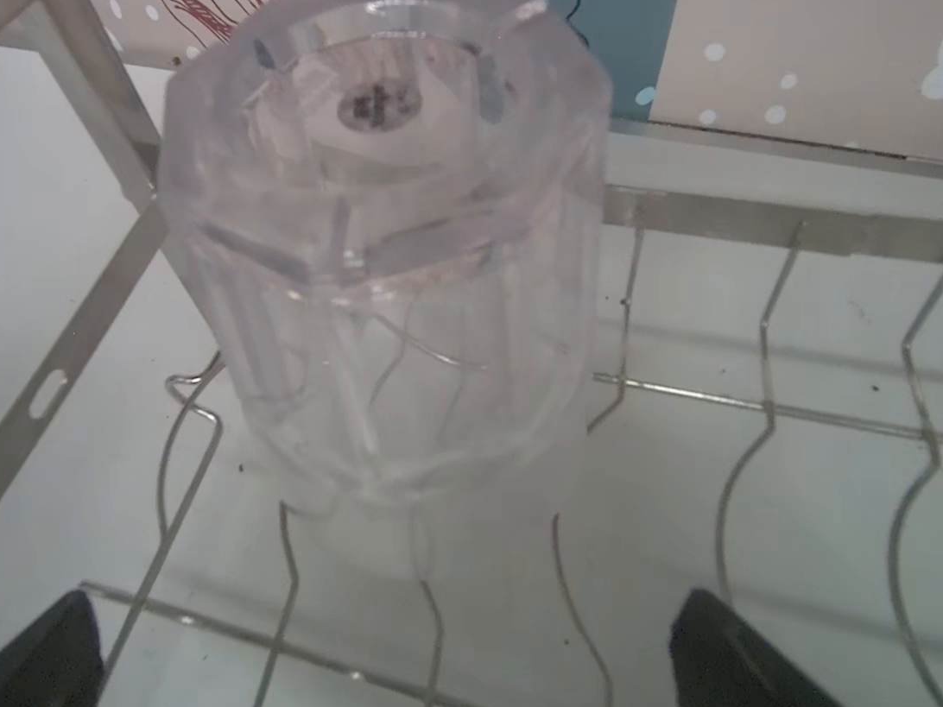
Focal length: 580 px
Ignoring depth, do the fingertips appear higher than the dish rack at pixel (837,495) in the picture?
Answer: No.
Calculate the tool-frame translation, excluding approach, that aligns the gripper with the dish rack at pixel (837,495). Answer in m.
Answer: Go 0.138 metres to the right and 0.045 metres down.
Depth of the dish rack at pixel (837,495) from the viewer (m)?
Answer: It's 0.177 metres away.
